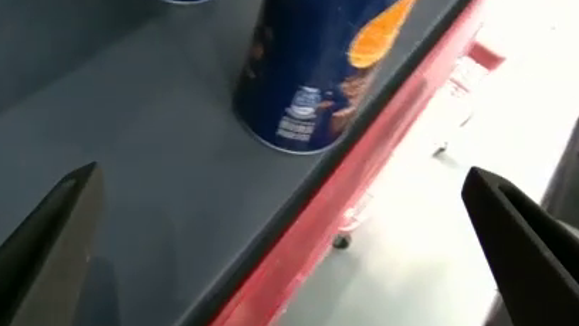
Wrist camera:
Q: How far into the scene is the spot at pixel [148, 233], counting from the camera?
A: 19.7 cm
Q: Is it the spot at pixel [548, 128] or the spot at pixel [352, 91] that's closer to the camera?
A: The spot at pixel [352, 91]
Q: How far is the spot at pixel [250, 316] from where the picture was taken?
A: 19.7 cm
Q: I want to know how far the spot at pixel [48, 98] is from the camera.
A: 22.6 cm
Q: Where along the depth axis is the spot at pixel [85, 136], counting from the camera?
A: 21.8 cm
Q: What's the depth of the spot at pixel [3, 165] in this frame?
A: 19.9 cm
